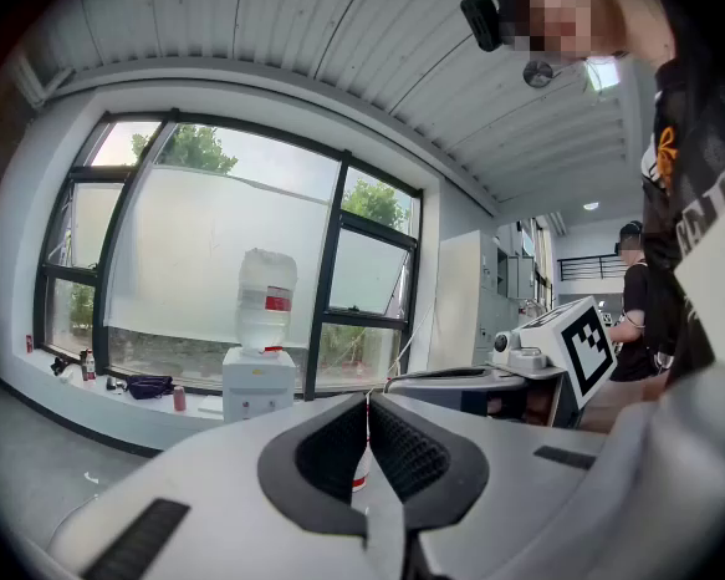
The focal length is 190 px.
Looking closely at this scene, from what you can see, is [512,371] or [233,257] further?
[233,257]

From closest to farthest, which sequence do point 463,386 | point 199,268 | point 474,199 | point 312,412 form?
point 312,412, point 463,386, point 199,268, point 474,199

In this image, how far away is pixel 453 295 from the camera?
1480 millimetres

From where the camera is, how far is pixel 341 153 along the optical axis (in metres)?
1.642

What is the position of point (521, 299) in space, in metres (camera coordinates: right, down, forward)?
(1.507, 0.072, 1.463)

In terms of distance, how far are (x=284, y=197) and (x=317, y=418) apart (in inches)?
66.79

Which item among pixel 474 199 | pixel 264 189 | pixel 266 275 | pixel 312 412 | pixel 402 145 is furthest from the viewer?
pixel 474 199

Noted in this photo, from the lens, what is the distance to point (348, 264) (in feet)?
5.302

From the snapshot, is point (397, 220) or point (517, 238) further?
point (517, 238)

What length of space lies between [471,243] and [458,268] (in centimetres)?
23.4

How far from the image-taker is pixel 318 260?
4.855 feet

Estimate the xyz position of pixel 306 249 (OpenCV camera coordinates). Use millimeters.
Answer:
(-450, -328, 1471)

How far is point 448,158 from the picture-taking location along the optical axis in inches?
69.59

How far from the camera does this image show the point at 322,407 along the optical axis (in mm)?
85

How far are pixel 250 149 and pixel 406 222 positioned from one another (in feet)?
5.537

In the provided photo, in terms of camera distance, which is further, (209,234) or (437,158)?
(437,158)

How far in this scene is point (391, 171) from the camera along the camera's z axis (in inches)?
72.75

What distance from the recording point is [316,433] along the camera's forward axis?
6.2 centimetres

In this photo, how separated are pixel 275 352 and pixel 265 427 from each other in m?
0.891

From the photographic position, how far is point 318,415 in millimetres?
77

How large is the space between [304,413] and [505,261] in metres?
2.087

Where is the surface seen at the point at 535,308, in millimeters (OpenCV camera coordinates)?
(2334, 217, 1995)

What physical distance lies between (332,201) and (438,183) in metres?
1.184
